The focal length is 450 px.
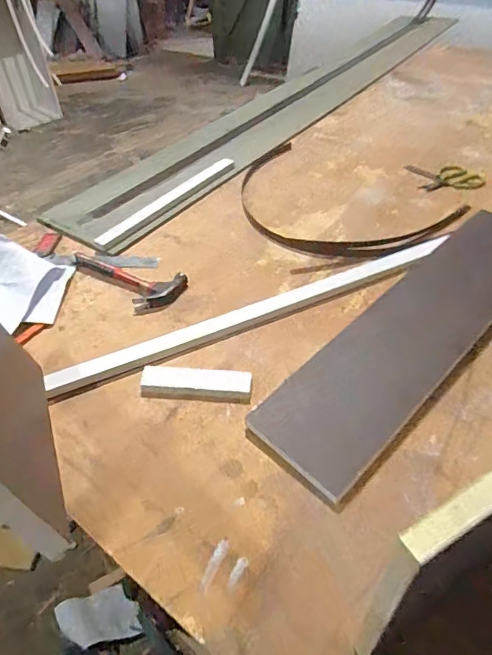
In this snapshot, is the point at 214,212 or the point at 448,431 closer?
the point at 448,431

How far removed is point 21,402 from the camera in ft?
2.297

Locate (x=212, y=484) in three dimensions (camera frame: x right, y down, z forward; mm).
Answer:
(-46, 209, 618)

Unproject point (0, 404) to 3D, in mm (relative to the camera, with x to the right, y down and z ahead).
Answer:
(-381, 119, 687)

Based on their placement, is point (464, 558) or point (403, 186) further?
point (464, 558)

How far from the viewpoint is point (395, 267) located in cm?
90.6

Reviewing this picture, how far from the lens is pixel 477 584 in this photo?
1.358 meters

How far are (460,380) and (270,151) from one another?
2.956ft

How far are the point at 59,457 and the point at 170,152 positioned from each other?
1.012m

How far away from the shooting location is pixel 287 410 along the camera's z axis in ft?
2.225

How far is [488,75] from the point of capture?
1729 mm

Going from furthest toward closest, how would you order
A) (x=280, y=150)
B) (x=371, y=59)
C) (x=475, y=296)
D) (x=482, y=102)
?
(x=371, y=59) > (x=482, y=102) > (x=280, y=150) > (x=475, y=296)

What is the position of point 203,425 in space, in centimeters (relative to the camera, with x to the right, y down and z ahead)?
(-6.5, 14.7, 68.8)

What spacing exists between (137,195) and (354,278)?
62.2cm

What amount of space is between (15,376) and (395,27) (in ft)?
8.482

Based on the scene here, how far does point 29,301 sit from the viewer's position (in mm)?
851

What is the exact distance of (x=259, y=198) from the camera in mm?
1152

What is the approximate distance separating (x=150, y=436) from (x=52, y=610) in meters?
0.859

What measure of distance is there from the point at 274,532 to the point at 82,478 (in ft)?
0.897

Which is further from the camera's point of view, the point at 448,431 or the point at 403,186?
the point at 403,186

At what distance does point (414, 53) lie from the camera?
1854 mm

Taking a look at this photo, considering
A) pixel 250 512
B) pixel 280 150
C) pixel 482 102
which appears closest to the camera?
pixel 250 512

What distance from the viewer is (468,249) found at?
92.8 centimetres
